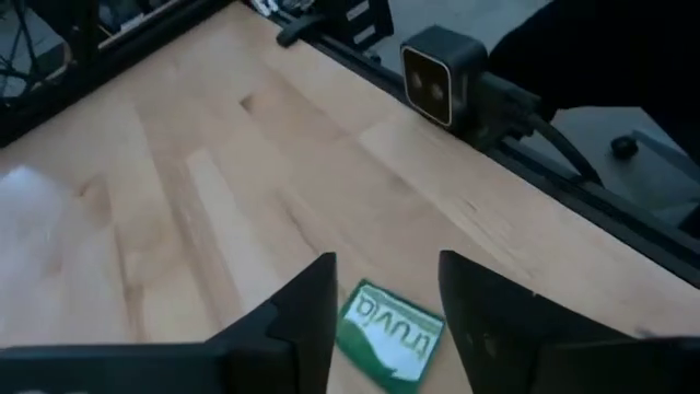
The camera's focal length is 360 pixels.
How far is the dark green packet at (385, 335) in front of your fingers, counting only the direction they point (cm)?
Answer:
3.7 centimetres
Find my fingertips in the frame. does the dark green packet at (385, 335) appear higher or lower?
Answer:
lower
